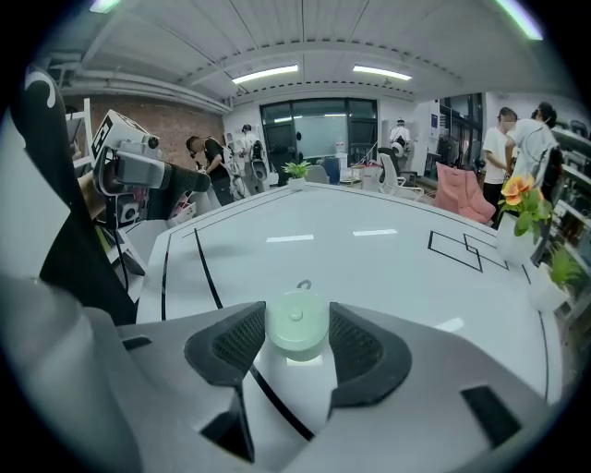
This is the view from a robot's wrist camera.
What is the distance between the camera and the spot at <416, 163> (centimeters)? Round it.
About 319 centimeters
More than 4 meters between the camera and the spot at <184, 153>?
No
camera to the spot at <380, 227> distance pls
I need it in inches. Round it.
About 9 inches
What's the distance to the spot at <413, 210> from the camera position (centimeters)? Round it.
About 28 centimeters
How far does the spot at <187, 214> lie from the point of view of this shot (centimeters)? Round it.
About 162 centimeters
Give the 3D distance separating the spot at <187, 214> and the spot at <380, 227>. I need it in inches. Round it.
About 86 inches
